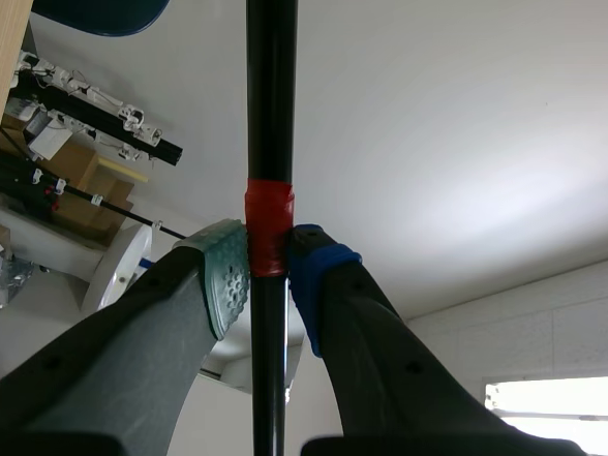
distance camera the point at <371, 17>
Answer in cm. 110.9 cm
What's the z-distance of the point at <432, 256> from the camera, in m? 2.105 m
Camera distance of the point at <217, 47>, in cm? 136.5 cm
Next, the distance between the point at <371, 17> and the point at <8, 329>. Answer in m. 2.226 m
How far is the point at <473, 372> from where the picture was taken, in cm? 215.1 cm
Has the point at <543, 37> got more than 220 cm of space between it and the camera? no
